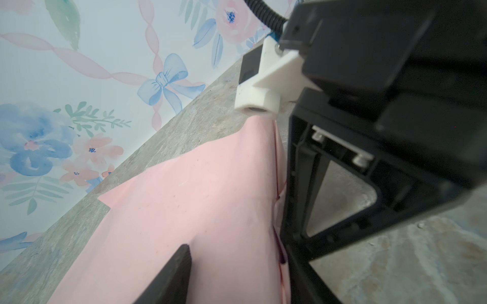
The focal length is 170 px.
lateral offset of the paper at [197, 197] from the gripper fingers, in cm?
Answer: 3.0 centimeters left
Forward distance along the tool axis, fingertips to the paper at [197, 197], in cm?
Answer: About 3.1 centimeters
